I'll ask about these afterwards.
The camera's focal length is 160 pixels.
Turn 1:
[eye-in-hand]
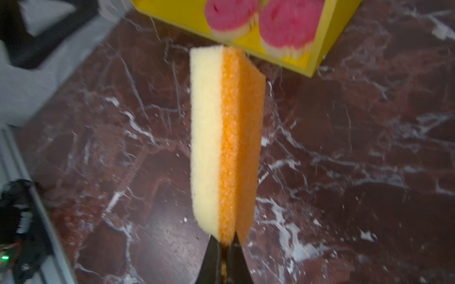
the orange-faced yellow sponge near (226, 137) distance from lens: 0.068m
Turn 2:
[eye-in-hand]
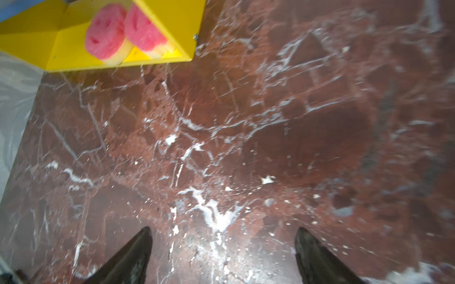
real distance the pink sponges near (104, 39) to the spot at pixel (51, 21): 0.350m
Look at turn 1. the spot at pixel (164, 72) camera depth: 0.353m
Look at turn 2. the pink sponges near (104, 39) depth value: 0.292m
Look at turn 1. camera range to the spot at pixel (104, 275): 0.243m
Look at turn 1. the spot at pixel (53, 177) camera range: 0.338m
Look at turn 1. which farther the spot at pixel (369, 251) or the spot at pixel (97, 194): The spot at pixel (97, 194)
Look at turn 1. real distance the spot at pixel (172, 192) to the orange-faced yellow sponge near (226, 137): 0.220m
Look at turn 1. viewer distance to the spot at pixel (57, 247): 0.279m
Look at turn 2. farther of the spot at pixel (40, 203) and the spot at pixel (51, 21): The spot at pixel (51, 21)
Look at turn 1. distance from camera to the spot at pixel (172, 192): 0.257m
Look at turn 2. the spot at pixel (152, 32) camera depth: 0.241m
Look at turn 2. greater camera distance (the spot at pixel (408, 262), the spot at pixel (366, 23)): The spot at pixel (366, 23)
